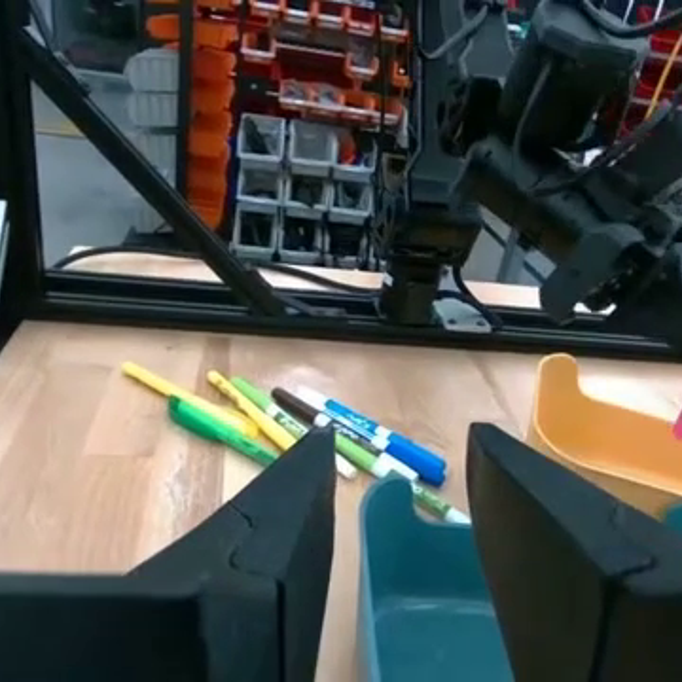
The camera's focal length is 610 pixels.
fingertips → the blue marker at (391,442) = 0.338 m.
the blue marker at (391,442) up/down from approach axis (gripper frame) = Down by 0.167 m.
